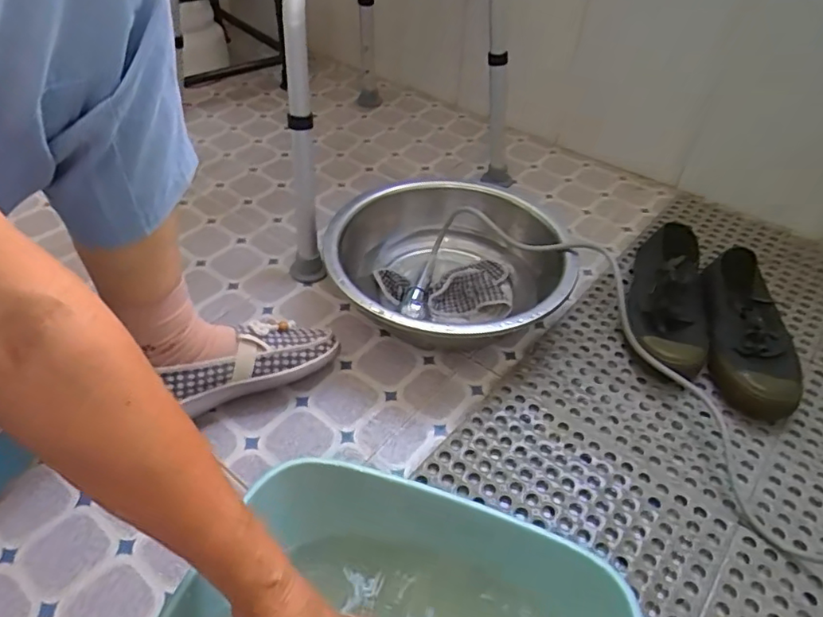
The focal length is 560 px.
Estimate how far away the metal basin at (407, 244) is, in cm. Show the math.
Edge pixels: (324, 263), (579, 263)
Actual size parallel to the image plane: about 34.4 cm
Size in the image = 579 - 324 = 255 px
Depth = focal length * actual size / size in the image = 560 * 34.4 / 255 = 75.5 cm
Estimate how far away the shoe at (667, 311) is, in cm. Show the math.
Edge pixels: (669, 222), (687, 379)
Actual size parallel to the image plane: about 20.9 cm
Size in the image = sqrt((687 - 669)^2 + (379 - 222)^2) = 158 px
Depth = focal length * actual size / size in the image = 560 * 20.9 / 158 = 74.1 cm
